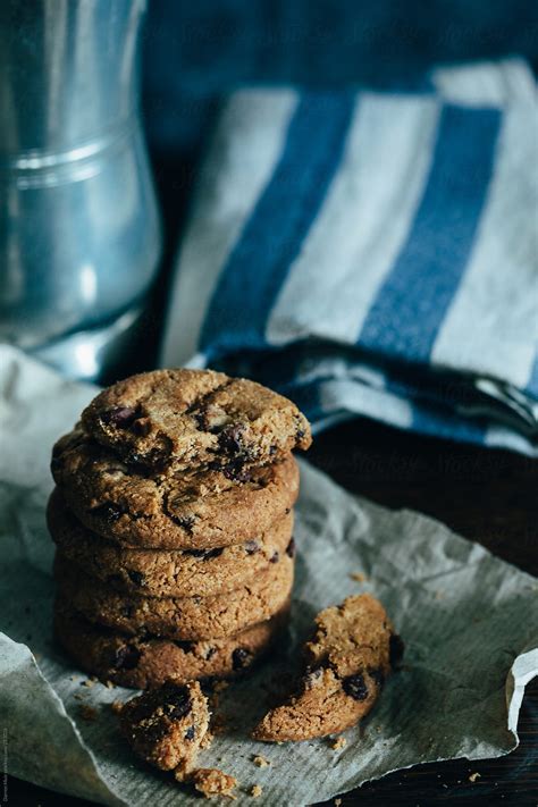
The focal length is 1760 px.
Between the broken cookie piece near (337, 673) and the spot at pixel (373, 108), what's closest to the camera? the broken cookie piece near (337, 673)
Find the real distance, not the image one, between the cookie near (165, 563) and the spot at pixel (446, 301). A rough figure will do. roughly 18 centimeters
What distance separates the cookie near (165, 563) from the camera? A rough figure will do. roughly 46 centimeters
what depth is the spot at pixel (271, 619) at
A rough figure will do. roughly 49 centimeters
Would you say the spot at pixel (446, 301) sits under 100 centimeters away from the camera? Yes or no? yes
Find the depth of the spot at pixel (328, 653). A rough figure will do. roughly 48 centimeters
